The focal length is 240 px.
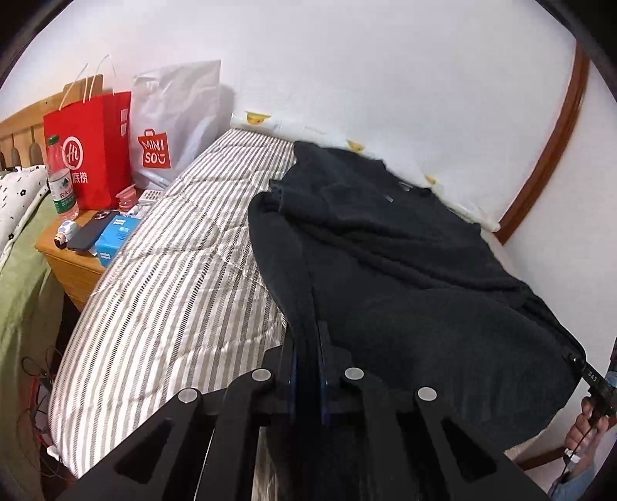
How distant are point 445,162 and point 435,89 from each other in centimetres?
22.1

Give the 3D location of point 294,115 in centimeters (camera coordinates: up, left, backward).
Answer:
(37.0, 2.6, -49.2)

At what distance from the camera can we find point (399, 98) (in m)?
0.444

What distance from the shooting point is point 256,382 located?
0.074 metres

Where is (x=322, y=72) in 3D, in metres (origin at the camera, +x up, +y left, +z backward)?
(0.451, -0.041, -0.413)

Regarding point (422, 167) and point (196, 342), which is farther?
point (422, 167)

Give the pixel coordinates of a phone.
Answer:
(92,231)

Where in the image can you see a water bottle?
[61, 181]

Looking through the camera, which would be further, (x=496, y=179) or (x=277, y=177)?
(x=496, y=179)

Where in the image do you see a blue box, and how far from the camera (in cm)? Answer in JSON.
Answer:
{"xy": [115, 239], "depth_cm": 30.4}

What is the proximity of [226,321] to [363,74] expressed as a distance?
0.585m

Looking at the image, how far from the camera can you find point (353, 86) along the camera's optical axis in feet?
1.422

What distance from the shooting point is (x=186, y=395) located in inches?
2.48

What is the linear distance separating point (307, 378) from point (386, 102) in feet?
2.011

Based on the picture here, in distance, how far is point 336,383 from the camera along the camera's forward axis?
7.3 cm

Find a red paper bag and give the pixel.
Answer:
(92,154)

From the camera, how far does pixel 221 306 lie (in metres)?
0.182

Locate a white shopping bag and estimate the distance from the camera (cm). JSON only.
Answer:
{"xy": [177, 116], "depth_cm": 36.5}

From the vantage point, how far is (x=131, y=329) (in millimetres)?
140

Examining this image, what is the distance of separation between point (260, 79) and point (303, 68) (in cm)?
10.4

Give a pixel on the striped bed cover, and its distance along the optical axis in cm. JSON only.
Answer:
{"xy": [173, 269], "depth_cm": 18.9}

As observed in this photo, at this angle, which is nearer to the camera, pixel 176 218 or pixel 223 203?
pixel 176 218

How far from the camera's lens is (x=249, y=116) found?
44.7cm
